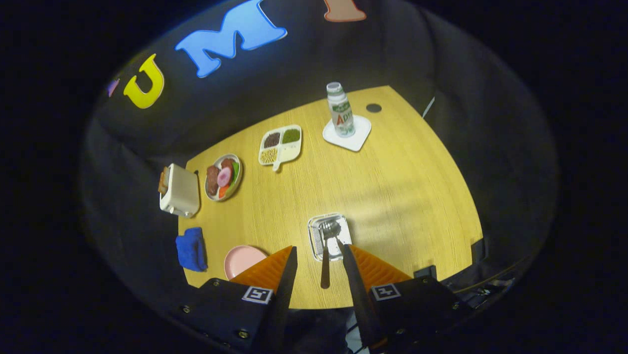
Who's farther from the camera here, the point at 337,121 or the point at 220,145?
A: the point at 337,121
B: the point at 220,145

B

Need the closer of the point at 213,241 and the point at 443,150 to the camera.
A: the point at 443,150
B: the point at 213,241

A

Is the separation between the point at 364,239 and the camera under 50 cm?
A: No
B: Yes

B

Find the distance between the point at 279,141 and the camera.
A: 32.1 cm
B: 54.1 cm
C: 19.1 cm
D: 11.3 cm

B

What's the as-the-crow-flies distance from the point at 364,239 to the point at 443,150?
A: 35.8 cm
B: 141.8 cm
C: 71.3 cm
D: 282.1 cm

A

